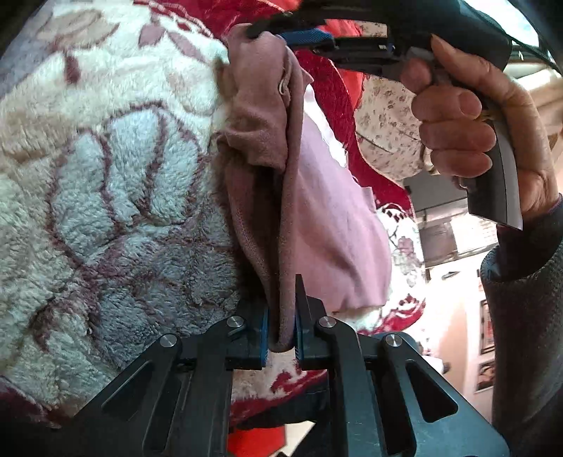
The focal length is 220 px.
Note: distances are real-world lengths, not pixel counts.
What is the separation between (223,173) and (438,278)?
15.881ft

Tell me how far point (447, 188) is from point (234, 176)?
142.4cm

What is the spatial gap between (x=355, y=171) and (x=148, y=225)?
22.41 inches

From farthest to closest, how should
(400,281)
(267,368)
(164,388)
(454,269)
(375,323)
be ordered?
(454,269), (400,281), (375,323), (267,368), (164,388)

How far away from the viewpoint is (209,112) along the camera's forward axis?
12.1 cm

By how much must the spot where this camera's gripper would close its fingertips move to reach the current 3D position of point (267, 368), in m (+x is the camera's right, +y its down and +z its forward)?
(-0.008, 0.067, 0.003)

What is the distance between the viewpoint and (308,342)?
0.233 feet

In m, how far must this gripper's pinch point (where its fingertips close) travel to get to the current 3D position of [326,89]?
0.303

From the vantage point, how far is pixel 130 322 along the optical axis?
63 millimetres

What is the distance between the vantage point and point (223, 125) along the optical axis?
12.8 centimetres

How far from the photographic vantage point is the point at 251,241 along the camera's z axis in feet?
0.362

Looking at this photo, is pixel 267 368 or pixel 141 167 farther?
pixel 267 368

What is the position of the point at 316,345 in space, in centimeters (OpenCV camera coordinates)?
(1.4, 4.2, 7.0)

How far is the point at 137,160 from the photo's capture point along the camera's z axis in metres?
0.076

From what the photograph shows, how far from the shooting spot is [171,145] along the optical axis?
0.303ft

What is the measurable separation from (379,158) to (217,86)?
0.721 metres

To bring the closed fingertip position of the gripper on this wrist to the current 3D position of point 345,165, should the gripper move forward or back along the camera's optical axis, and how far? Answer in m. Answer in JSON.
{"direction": "forward", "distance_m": 0.267}

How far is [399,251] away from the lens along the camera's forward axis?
0.617m

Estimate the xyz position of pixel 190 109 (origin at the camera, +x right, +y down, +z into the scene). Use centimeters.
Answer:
(-5.3, -7.2, 10.8)

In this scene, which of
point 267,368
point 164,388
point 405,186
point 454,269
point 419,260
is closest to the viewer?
point 164,388

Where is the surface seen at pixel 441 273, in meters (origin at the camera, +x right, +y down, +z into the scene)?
(3.294, 0.906, 3.411)

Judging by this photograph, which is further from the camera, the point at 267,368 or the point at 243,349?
the point at 267,368

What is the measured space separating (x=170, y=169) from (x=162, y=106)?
3.9cm

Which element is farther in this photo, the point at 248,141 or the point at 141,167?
the point at 248,141

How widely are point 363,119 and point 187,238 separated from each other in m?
0.634

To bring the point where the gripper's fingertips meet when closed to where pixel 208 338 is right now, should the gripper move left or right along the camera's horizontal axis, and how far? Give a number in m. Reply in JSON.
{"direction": "left", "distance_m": 0.025}

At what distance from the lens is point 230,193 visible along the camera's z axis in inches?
4.40
